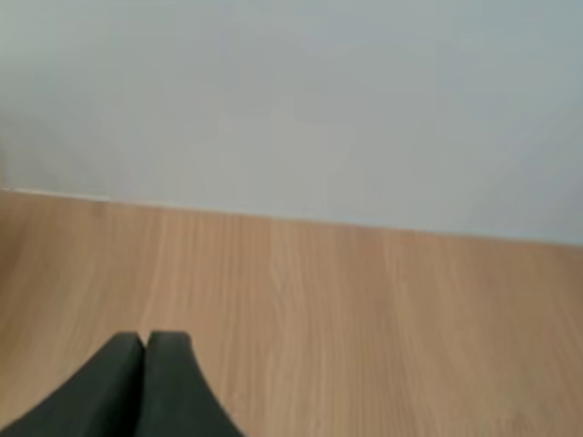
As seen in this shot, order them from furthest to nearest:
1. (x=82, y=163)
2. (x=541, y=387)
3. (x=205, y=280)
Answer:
(x=82, y=163)
(x=205, y=280)
(x=541, y=387)

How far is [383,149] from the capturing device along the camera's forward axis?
47.1 centimetres

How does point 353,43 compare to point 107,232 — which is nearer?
point 353,43

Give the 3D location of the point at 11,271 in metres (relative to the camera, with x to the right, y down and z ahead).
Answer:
(-0.186, 0.036, 0.422)

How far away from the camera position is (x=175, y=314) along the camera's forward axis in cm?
41.4

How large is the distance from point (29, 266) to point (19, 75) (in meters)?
0.132

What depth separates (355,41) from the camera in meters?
0.419

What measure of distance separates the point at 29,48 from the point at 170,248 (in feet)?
0.550

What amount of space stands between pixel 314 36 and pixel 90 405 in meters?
0.365

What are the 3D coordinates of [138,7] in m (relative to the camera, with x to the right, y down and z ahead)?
(-0.097, -0.134, 0.402)

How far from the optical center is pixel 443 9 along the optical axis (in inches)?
16.06

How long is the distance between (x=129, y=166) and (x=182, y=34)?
11.4cm

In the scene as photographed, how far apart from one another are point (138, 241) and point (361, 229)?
0.168m

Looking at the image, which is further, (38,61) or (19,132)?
(19,132)

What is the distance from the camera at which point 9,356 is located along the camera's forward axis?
368mm

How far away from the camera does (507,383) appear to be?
0.407m

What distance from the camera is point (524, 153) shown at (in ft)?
1.554

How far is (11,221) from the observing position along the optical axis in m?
0.463

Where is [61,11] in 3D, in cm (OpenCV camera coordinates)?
(-14.7, -13.3, 40.2)

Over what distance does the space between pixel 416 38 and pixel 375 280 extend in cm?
16.4

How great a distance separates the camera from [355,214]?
505 millimetres

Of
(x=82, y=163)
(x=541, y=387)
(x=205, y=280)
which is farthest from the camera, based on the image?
(x=82, y=163)
